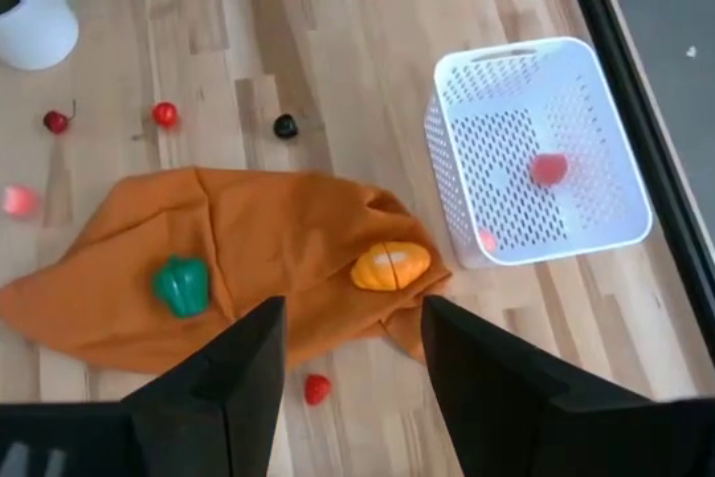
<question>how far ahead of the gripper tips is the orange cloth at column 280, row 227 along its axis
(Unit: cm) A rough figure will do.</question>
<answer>Around 31 cm to go.</answer>
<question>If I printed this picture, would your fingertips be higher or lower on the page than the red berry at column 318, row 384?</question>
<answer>In the picture, the fingertips appear higher than the red berry at column 318, row 384.</answer>
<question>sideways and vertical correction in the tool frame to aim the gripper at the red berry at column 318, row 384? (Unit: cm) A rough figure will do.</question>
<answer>You'd move 1 cm left and 20 cm down.</answer>
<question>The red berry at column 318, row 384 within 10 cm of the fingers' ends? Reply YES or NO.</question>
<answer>NO.</answer>
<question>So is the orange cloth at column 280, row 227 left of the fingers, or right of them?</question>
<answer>The answer is left.</answer>
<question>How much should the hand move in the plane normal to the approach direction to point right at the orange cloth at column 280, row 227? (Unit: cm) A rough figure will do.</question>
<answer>Shift 5 cm left and 8 cm down.</answer>
